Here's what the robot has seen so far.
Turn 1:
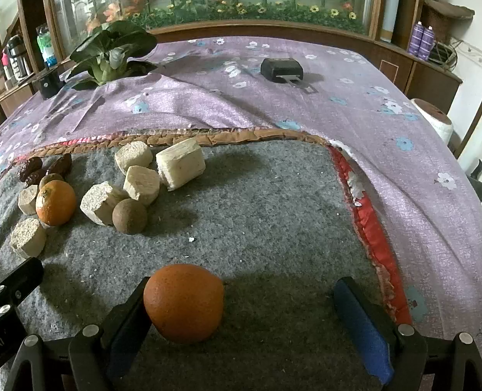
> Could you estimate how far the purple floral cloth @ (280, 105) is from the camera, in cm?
25
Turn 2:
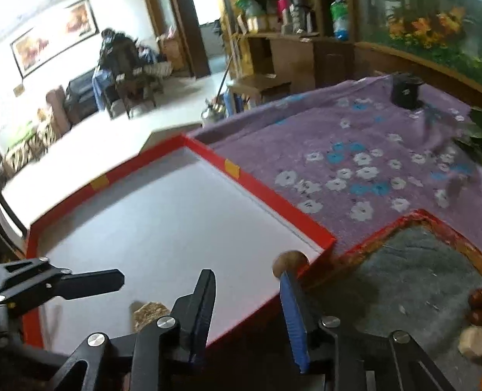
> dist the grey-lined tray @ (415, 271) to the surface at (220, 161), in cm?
23
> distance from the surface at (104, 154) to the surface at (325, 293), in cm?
253
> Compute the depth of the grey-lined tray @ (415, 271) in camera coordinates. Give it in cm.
15
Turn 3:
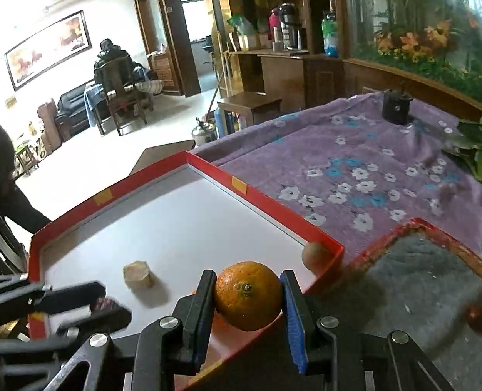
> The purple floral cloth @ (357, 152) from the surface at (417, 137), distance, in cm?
16
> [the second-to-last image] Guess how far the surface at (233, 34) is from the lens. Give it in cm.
172
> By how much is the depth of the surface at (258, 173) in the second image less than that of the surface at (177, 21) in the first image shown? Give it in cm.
70
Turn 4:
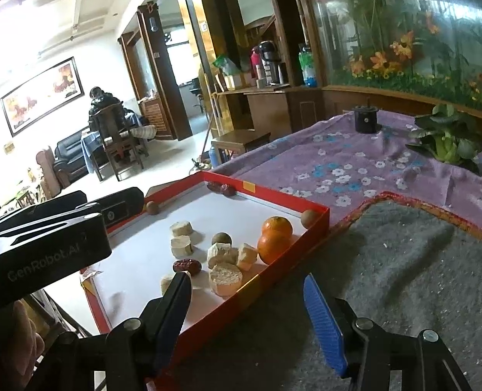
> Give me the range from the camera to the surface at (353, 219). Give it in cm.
27
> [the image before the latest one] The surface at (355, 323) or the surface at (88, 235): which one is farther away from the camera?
surface at (88, 235)
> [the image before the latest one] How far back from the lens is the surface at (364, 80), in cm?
114
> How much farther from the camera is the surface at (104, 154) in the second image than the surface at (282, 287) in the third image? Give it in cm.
204
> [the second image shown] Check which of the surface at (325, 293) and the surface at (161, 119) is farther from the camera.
surface at (161, 119)
